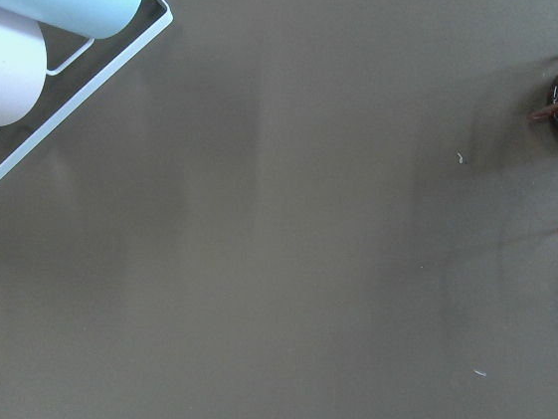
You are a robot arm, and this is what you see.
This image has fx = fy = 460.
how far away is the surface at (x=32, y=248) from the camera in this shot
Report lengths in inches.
Its depth is about 13.5 inches.

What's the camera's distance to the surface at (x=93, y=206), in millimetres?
Maybe 348 millimetres.

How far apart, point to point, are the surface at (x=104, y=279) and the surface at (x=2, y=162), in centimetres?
Just about 11.4 centimetres.

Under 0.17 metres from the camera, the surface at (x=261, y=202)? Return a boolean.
False

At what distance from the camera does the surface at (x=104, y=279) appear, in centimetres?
Estimated at 34.4 centimetres.

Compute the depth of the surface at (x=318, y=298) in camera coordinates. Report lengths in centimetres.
Roughly 35.0 centimetres.

